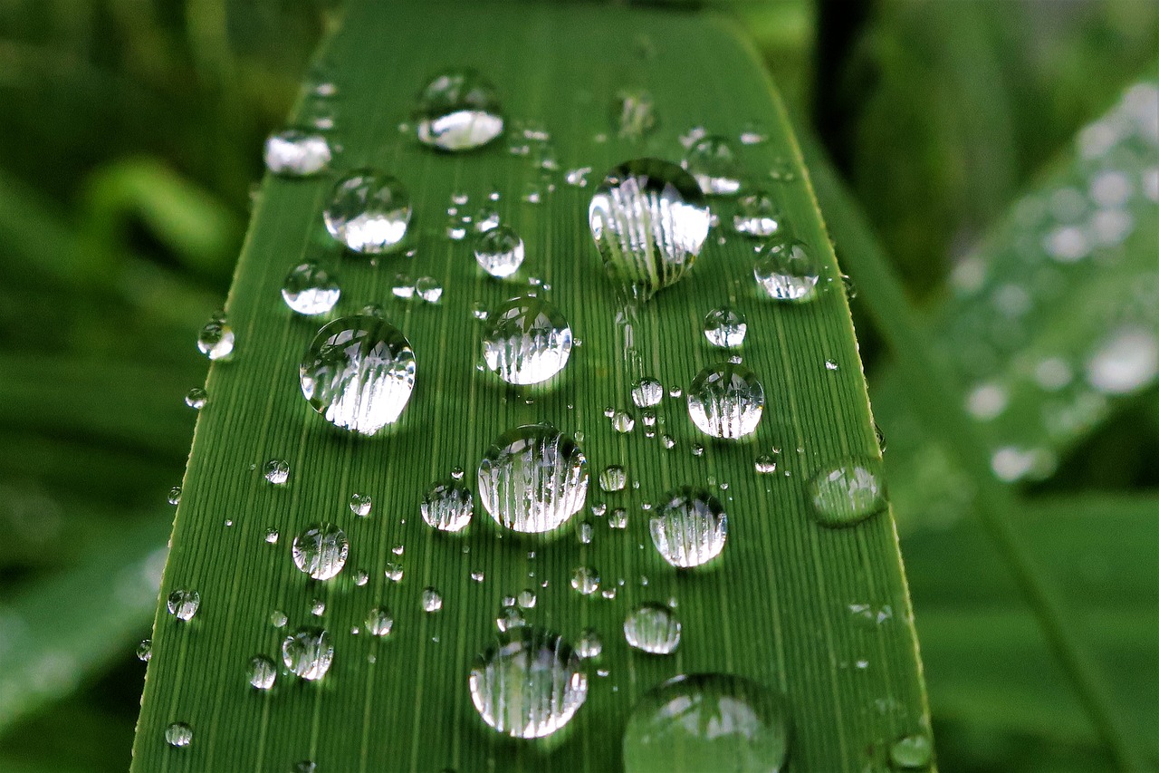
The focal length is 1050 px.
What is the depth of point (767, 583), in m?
0.025
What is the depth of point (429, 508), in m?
0.026
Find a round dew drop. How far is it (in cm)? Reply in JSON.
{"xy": [528, 682], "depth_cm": 2.4}
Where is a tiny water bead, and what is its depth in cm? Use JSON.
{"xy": [648, 224], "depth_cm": 3.0}
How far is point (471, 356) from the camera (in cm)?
2.9
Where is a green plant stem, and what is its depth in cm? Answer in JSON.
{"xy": [964, 442], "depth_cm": 4.2}
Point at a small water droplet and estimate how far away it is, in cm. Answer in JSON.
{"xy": [359, 374], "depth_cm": 2.8}
